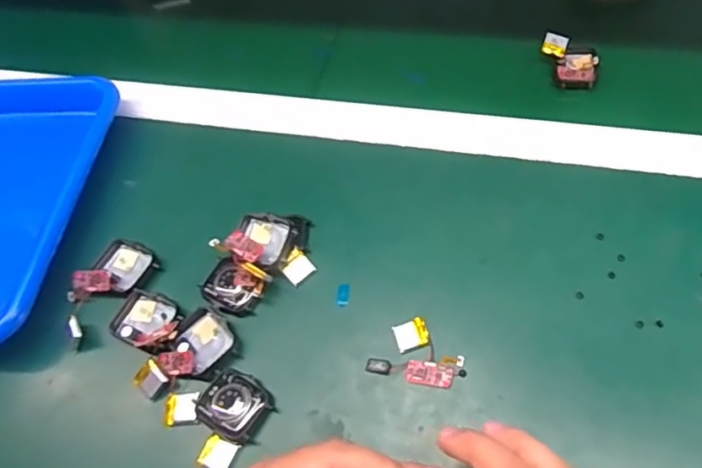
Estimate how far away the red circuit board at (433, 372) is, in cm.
37.2
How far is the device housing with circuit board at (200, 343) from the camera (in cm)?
39.8
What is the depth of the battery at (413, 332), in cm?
38.5
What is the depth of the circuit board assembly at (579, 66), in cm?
49.7
